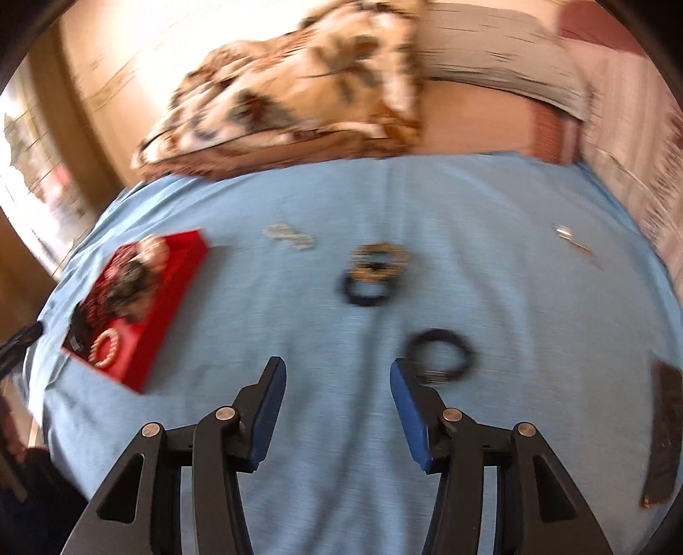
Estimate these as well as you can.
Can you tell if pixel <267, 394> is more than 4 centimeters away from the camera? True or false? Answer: true
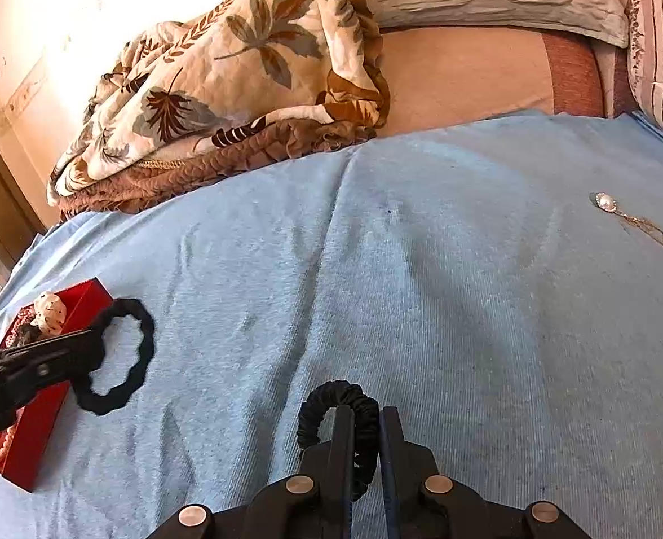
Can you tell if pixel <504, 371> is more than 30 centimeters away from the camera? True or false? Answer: false
